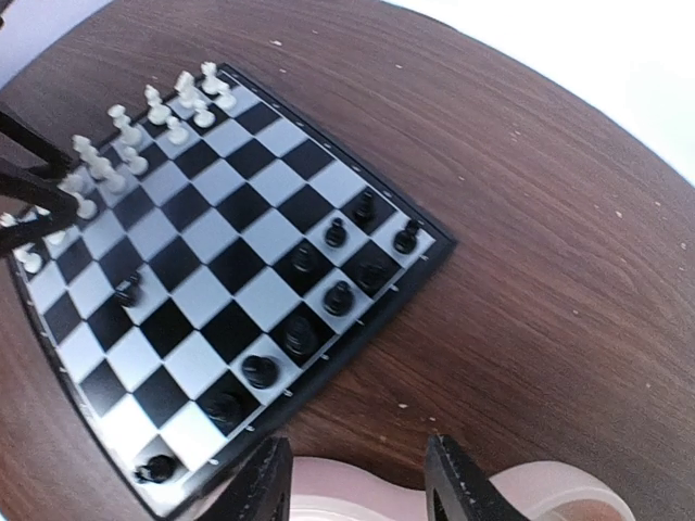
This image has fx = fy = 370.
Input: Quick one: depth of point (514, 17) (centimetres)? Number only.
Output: 38
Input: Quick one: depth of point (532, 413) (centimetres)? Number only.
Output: 23
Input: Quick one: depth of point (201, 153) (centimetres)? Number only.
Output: 27
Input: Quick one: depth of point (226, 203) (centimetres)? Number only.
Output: 25
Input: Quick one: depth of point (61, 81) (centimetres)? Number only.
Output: 32
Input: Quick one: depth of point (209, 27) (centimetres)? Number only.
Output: 37
